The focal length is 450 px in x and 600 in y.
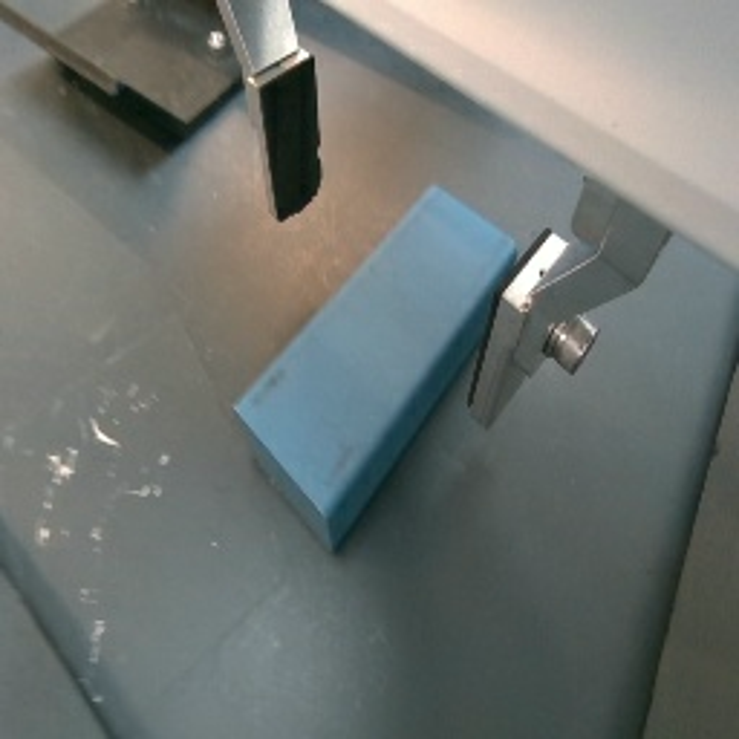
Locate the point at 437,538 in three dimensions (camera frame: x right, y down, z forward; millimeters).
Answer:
(24, 40, 143)

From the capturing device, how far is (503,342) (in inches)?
4.44

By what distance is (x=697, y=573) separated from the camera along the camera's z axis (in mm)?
126

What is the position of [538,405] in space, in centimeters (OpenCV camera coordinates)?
(6.4, 1.0, 16.1)

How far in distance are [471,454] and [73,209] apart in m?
0.20

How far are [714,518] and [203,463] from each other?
16.1cm

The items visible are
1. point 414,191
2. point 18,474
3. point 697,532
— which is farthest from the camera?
point 414,191

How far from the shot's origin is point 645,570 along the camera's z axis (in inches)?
5.37

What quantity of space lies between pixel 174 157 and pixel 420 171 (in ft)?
0.41

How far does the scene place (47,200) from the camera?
0.22m

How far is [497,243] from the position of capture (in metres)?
0.16

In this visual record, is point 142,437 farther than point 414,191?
No

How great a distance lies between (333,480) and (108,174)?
18.1 cm

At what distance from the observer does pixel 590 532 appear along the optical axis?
0.466ft

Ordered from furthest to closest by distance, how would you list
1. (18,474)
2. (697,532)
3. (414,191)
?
1. (414,191)
2. (18,474)
3. (697,532)

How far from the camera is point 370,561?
140mm

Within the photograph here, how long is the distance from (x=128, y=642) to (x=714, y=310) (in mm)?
228

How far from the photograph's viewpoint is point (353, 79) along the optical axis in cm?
25.1

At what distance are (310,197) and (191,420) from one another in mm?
79

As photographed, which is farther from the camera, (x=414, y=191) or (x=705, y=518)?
(x=414, y=191)

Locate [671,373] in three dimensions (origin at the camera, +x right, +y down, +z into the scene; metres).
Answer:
(0.115, 0.001, 0.165)

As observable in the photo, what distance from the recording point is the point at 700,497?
0.14 metres
